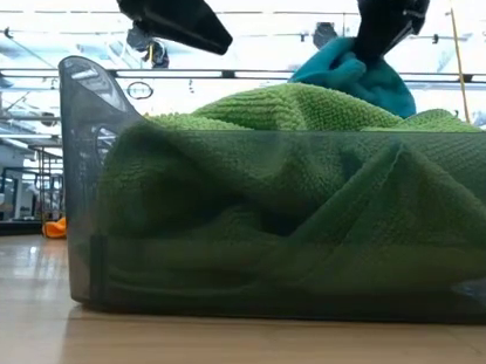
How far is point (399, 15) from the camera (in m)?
0.35
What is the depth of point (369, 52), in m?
0.39
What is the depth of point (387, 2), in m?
0.35
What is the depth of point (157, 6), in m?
0.32
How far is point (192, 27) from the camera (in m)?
0.34
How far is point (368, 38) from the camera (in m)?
0.38
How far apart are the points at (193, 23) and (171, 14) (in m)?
0.02
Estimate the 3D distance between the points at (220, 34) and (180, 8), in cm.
4.0
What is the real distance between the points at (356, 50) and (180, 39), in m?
0.18
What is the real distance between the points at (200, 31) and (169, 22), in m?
0.03
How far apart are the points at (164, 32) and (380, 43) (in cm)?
21.3
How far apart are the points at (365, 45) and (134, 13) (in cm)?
24.2
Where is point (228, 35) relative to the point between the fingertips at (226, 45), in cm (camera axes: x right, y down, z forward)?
0.5, -0.2, -2.0
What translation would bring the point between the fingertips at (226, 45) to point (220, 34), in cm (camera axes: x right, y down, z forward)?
-0.2, -0.1, -2.4
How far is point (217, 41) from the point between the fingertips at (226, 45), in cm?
2.4
